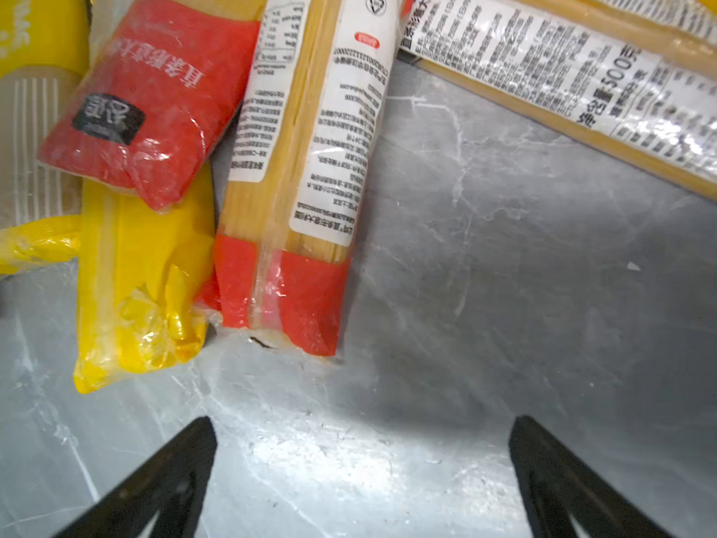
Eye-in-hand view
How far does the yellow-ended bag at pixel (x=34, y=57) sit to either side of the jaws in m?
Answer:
left 0.219
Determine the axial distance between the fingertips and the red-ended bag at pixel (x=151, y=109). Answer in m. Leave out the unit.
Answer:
0.106
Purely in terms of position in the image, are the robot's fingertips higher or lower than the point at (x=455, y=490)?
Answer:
higher
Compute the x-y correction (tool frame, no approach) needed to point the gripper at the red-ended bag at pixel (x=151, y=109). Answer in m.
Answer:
left 0.103, up 0.083
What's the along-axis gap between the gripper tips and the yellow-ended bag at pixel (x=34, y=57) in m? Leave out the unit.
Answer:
0.182
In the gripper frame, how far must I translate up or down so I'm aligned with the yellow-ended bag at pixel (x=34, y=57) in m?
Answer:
up 0.110
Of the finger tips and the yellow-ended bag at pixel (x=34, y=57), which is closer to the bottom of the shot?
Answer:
the finger tips
